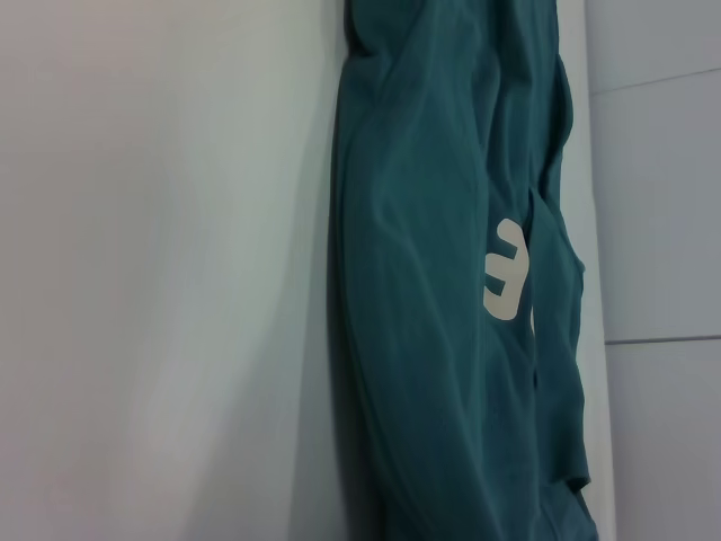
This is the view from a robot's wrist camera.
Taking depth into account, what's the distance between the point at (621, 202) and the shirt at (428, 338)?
Best guess: 33.2 inches.
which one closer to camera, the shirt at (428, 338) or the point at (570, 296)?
Going with the shirt at (428, 338).
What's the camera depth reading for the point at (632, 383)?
Depth: 35.1 inches.
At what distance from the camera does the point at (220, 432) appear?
6.2 inches, roughly.
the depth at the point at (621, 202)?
I'd estimate 38.3 inches.
